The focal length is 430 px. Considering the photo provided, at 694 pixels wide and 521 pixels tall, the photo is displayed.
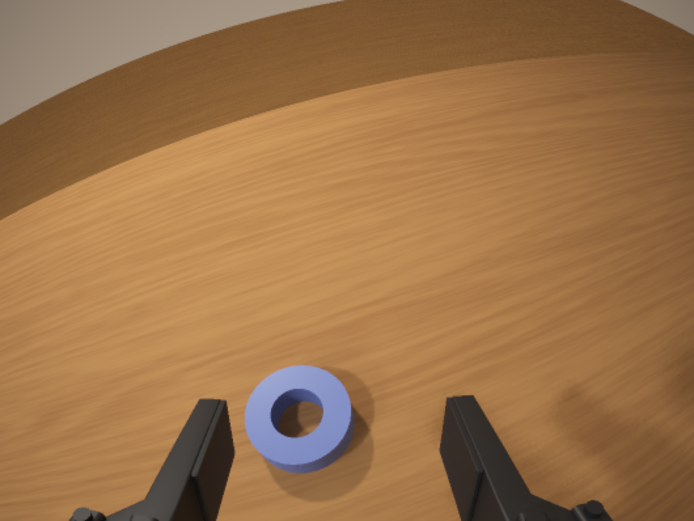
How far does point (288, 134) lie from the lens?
1.631 ft

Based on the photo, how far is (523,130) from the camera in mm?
455

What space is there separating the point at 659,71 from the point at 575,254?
561mm

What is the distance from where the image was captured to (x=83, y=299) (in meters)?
0.355

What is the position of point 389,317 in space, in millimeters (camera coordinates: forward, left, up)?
(303, -30, -40)

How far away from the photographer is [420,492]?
217 mm

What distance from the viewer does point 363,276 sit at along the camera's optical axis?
33.2 cm

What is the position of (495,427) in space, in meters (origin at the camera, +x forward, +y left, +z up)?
(0.238, -0.091, -0.100)

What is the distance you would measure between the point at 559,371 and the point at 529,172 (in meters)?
0.220

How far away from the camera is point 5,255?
42.8cm

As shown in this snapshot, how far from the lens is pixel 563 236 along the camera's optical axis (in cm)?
33.8

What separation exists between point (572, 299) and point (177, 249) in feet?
1.115

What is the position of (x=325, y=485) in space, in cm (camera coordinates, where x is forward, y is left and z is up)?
(22.7, 1.2, -12.9)

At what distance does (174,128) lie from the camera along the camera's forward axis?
223.8 centimetres

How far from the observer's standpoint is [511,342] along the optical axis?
277mm
